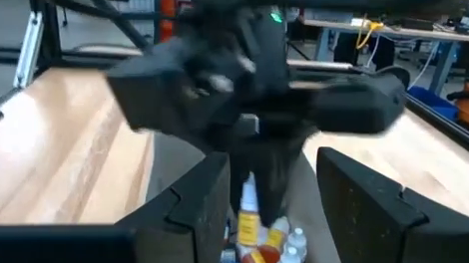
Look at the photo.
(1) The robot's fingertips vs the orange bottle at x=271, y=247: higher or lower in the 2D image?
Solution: higher
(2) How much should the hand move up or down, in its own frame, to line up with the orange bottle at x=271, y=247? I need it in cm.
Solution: down by 14.9 cm
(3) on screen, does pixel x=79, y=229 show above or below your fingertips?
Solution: below
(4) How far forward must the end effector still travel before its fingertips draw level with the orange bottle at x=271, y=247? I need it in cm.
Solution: about 11.1 cm
